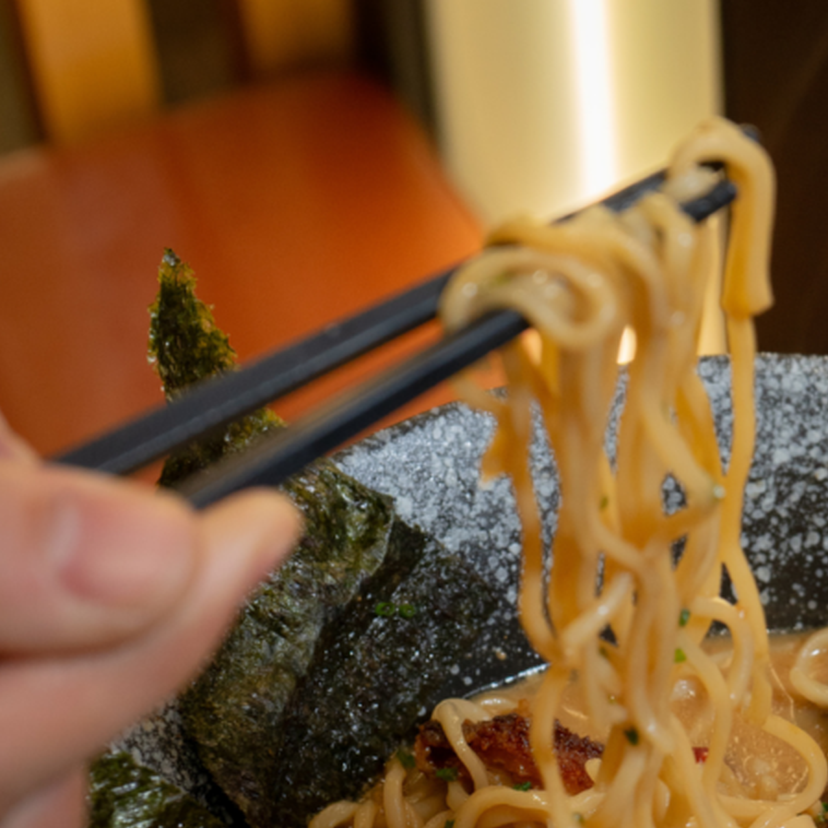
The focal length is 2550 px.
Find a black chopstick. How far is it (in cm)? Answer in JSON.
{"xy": [321, 362], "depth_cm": 38.6}
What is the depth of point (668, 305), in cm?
41.1
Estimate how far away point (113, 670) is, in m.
0.341
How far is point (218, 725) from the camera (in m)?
0.469
